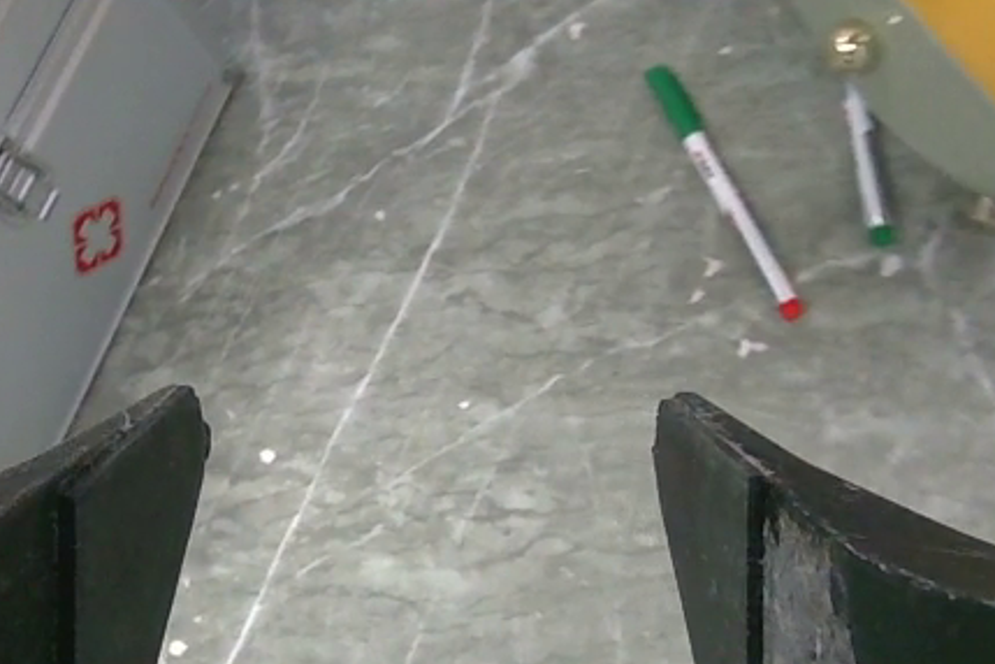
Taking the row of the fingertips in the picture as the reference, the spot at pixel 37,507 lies below it.
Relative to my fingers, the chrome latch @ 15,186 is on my left.
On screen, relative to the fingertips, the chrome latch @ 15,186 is higher.
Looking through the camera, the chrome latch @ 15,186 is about 37.3 cm away.
